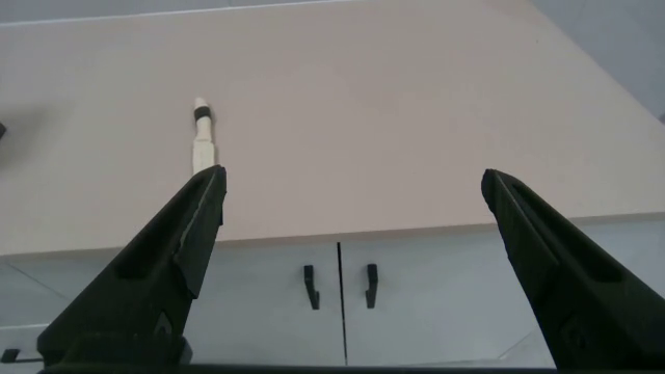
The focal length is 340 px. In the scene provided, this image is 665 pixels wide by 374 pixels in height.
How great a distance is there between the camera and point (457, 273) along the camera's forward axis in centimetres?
46.2

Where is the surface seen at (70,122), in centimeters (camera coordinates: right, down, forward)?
(-36.7, -9.1, 47.0)

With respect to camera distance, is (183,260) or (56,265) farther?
(56,265)

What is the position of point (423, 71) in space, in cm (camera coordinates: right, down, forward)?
(14.5, -18.4, 53.8)

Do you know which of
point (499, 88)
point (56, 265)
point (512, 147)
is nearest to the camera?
point (56, 265)

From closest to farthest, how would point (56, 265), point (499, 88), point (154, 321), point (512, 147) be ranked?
point (154, 321) < point (56, 265) < point (512, 147) < point (499, 88)

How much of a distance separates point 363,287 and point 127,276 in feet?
1.441

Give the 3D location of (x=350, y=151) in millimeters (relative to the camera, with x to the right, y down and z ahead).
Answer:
(23, -44, 421)

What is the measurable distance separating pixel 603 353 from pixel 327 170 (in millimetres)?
341

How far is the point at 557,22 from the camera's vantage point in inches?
30.46

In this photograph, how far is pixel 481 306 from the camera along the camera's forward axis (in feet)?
1.852

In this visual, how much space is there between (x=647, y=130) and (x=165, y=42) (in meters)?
0.766

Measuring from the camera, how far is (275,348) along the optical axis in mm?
700

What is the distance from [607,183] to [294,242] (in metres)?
0.355

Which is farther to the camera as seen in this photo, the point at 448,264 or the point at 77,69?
the point at 77,69

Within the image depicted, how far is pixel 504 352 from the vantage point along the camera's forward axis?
75.7 cm

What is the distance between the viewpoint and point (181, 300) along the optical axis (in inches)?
3.37

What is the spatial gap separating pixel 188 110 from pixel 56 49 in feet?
1.194

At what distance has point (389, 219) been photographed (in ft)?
1.168

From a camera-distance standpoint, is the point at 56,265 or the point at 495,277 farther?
the point at 495,277

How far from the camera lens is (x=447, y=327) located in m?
0.634

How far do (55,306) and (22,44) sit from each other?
512 mm

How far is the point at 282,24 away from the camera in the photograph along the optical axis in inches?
25.96
